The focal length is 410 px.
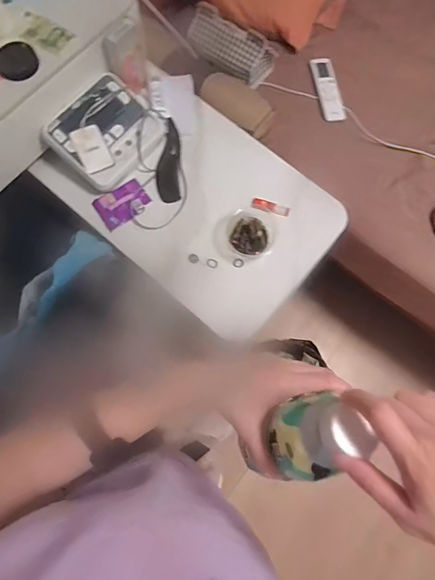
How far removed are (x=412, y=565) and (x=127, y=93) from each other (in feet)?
4.724

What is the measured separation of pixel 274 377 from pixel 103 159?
0.652 m

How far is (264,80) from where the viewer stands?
1011 millimetres

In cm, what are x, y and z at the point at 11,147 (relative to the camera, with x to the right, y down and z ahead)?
(-40.3, -27.9, 78.4)

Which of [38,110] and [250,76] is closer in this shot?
[38,110]

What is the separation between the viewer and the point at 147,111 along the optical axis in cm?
86.8

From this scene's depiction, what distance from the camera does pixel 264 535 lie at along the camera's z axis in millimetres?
1174

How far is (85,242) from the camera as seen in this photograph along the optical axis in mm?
866

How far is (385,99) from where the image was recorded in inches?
40.46

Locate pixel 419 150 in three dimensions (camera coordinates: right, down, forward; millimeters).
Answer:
(497, -345, 996)

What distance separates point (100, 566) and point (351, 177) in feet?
3.056

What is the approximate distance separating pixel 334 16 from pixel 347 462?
1.139 metres

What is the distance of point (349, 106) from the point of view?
3.393ft

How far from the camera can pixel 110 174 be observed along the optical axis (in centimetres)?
85.0

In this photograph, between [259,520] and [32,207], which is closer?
[259,520]

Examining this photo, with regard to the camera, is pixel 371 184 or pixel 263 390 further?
pixel 371 184

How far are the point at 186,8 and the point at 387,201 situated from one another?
0.712m

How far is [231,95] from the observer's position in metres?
0.925

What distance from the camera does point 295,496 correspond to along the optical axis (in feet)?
3.960

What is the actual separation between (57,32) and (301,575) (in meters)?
1.446

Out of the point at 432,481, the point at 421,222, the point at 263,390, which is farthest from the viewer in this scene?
the point at 421,222

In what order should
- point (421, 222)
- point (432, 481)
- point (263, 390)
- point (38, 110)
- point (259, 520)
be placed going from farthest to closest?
point (259, 520), point (421, 222), point (38, 110), point (263, 390), point (432, 481)

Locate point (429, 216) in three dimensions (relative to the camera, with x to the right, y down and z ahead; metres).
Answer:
(0.488, -0.170, 0.933)
